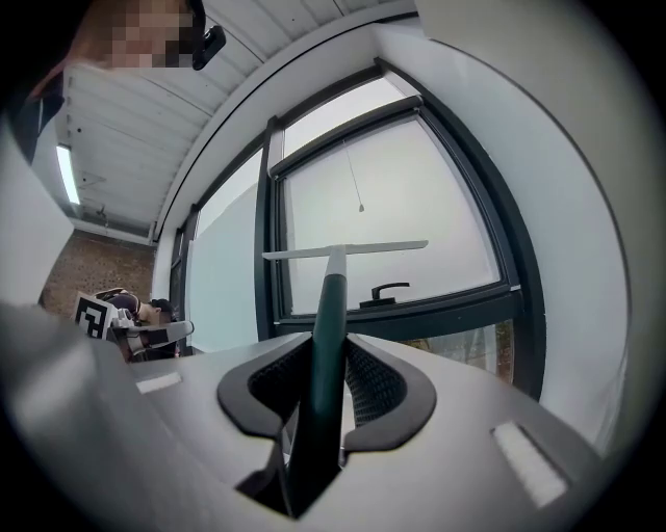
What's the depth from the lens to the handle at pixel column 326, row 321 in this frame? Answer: Around 0.102 m.
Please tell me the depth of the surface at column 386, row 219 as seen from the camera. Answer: Around 0.548 m.
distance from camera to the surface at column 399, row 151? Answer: Around 0.560 m.
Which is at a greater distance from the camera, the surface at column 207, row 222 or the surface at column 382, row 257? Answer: The surface at column 207, row 222.
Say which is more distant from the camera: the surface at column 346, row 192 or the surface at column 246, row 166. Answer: The surface at column 246, row 166.
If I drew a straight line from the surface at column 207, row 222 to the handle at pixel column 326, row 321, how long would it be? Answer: Around 1.999 m.
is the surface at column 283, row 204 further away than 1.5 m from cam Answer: No.
